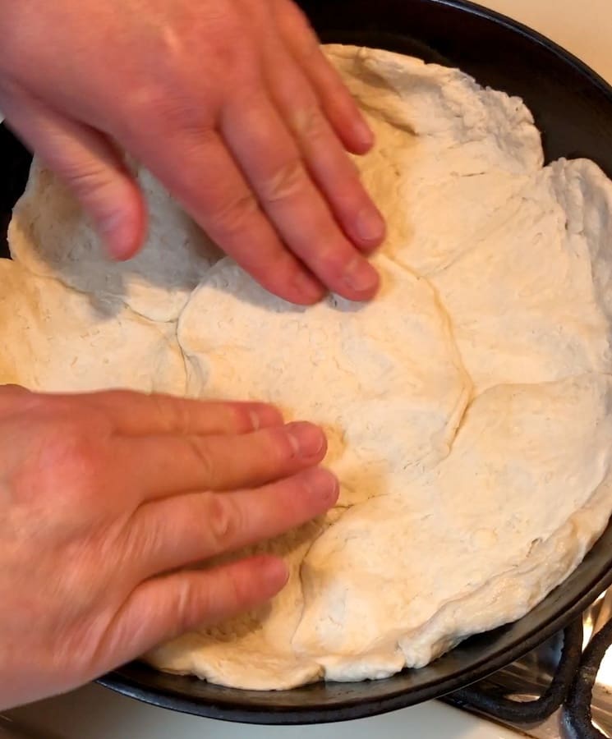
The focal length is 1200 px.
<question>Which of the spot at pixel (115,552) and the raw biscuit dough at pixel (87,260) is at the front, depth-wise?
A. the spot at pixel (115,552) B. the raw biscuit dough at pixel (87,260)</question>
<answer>A</answer>
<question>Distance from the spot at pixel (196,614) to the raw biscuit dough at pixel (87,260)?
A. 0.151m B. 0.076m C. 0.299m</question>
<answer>A</answer>
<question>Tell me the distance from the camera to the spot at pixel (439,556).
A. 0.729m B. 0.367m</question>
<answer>B</answer>
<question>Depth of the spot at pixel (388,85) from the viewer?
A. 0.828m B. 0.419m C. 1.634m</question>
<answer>B</answer>
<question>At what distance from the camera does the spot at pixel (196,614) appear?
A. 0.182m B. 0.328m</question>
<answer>B</answer>
